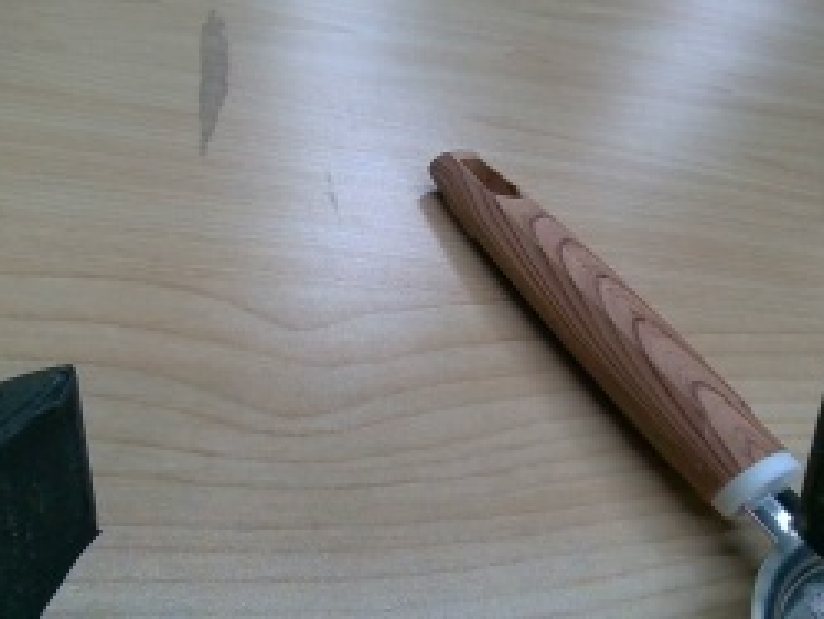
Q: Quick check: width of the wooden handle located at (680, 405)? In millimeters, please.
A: 19 millimeters
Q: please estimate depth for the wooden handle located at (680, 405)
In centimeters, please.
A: 14.6 centimeters
